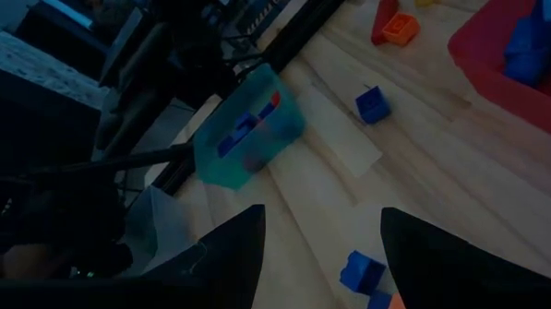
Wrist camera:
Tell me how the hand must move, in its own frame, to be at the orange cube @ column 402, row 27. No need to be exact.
right by 0.12 metres / up by 0.09 metres / forward by 0.32 metres

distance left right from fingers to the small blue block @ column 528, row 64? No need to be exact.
right by 0.18 metres

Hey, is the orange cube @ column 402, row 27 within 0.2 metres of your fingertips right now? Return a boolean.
false

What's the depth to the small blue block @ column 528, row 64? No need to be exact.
0.25 metres

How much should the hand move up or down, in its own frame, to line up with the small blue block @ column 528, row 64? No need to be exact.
up by 0.05 metres

